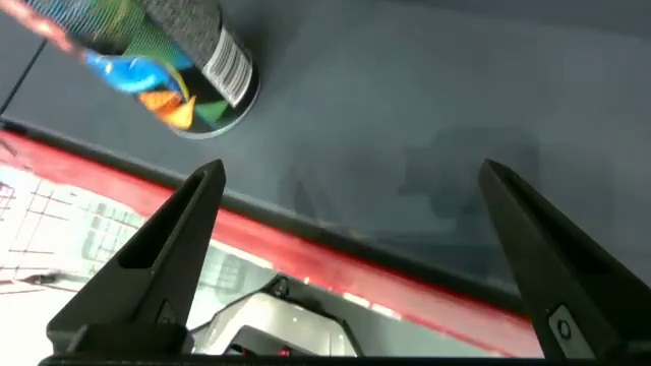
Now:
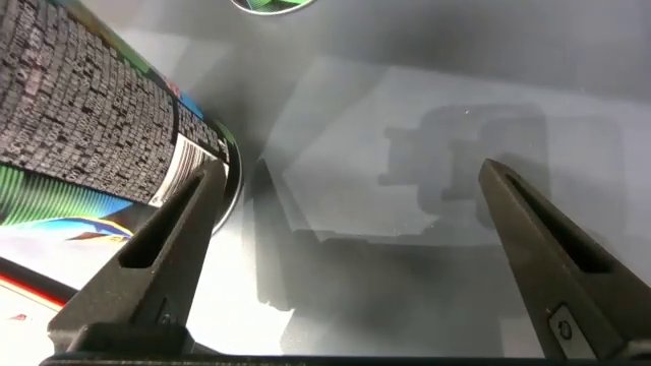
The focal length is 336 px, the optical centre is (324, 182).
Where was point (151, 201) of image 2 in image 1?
[203, 68]
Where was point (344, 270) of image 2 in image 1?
[335, 138]
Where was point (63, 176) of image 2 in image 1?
[161, 23]
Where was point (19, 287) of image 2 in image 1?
[88, 163]
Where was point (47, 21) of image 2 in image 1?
out of view
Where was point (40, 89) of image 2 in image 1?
out of view
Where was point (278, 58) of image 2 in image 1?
out of view
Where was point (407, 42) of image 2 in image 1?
out of view
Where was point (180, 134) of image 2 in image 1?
[224, 28]
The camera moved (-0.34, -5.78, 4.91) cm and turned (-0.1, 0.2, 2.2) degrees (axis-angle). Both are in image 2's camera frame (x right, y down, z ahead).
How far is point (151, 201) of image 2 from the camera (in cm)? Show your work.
In image 1: (203, 68)
Lens distortion: small
Corrected for the turn = (203, 68) rotated by (0.1, -0.2, -2.2) degrees = (197, 72)
Disparity in y = 72 - 201 = -129 px
Pixels from centre = 72 - 182 = -110 px
Depth = (focal length * move down - pixels from centre * move ahead) / disparity = (336 * (-5.78) - (-110) * 4.91) / (-129) = (-1942.08 - (-540.1)) / (-129) = -1401.98 / (-129) = 10.9 cm
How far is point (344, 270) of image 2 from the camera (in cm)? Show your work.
In image 1: (335, 138)
Lens distortion: small
Corrected for the turn = (335, 138) rotated by (0.1, -0.2, -2.2) degrees = (332, 137)
Disparity in y = 137 - 270 = -133 px
Pixels from centre = 137 - 182 = -45 px
Depth = (focal length * move down - pixels from centre * move ahead) / disparity = (336 * (-5.78) - (-45) * 4.91) / (-133) = (-1942.08 - (-220.95)) / (-133) = -1721.13 / (-133) = 12.9 cm
